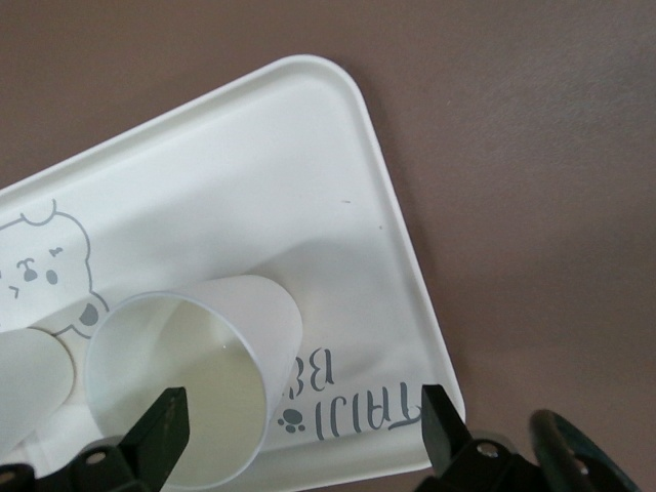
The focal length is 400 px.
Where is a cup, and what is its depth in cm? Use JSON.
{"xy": [221, 338], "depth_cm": 22.7}
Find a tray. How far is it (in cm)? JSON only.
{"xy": [260, 178], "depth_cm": 21.4}
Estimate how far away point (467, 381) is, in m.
0.21
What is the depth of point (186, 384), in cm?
19.5
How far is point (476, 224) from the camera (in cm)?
19.7
